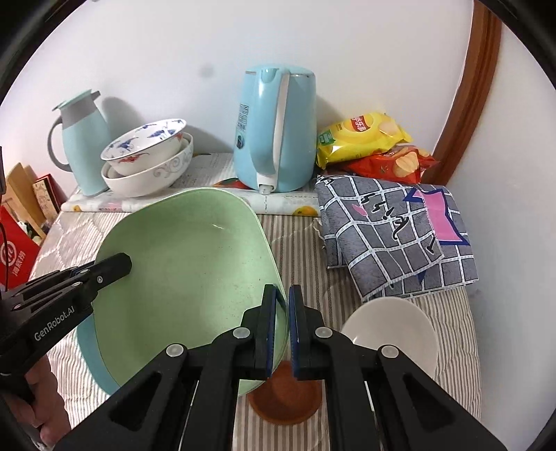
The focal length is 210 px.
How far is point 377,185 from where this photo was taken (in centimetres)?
28.6

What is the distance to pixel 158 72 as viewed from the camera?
28.2cm

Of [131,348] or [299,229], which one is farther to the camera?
[299,229]

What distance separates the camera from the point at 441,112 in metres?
0.34

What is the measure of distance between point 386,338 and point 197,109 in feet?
1.67

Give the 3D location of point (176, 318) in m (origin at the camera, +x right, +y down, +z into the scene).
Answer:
(-0.081, 0.062, 0.140)

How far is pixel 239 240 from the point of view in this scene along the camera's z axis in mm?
158

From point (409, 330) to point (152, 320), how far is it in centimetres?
25.5

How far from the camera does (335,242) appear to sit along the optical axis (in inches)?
10.86

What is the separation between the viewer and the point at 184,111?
1.193 feet

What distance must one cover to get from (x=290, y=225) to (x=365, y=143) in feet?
0.64

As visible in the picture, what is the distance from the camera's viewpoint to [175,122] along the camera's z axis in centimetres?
35.5

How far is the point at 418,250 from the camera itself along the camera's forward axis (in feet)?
0.87

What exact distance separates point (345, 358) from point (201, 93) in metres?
0.47

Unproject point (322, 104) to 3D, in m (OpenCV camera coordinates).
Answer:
(0.081, -0.268, 0.369)

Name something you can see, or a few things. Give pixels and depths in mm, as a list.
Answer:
- green plate (188, 274): 153 mm

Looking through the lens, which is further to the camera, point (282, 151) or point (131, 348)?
point (282, 151)

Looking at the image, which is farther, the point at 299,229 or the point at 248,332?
the point at 299,229
